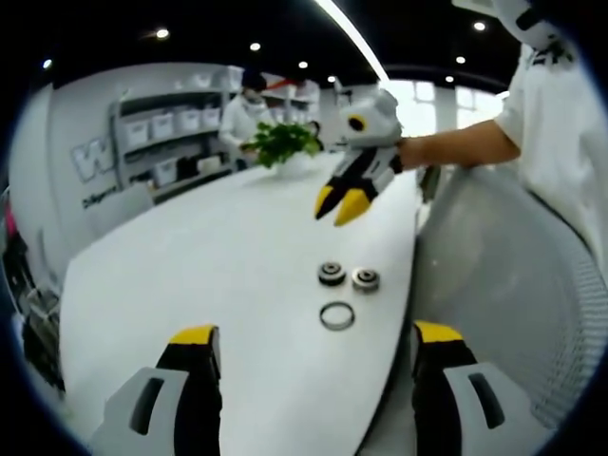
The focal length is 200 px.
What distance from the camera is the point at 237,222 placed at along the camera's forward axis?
0.544 metres

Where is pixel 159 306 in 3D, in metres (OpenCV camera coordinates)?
(-0.264, 0.128, 0.263)

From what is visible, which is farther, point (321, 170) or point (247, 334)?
point (321, 170)

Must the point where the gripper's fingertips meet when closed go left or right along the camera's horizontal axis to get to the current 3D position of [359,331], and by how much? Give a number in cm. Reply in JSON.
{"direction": "right", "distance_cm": 5.7}

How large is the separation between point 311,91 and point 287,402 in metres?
4.820

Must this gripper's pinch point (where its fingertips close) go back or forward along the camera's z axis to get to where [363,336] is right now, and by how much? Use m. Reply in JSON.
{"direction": "forward", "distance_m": 0.097}

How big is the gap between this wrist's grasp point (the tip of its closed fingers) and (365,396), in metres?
0.118

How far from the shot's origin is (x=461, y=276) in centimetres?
20.9

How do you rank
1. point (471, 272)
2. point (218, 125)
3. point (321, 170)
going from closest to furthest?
point (471, 272)
point (321, 170)
point (218, 125)

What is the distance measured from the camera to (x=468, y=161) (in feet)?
0.829

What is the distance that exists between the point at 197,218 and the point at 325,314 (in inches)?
22.61

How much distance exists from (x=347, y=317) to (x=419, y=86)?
17.708 feet

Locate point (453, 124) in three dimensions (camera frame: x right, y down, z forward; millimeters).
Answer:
(3358, -2537, 3334)

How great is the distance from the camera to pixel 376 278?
0.892 ft

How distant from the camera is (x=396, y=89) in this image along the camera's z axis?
3.654m

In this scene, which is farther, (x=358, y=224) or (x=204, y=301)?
(x=358, y=224)

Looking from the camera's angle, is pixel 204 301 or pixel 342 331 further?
pixel 204 301

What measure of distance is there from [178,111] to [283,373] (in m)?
2.954

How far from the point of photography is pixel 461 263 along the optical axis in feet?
0.729

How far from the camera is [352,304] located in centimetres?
26.1

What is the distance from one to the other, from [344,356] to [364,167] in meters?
0.249

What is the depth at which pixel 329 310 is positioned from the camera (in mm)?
256

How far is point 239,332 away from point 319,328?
10.4 cm

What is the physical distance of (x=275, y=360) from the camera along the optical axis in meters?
0.194

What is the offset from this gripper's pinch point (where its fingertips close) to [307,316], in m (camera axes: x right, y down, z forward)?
(-0.007, 0.051, 0.134)

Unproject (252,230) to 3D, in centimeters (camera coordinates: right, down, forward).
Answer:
(-14.5, -0.7, 49.2)

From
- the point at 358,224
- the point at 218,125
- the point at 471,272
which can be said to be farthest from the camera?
the point at 218,125
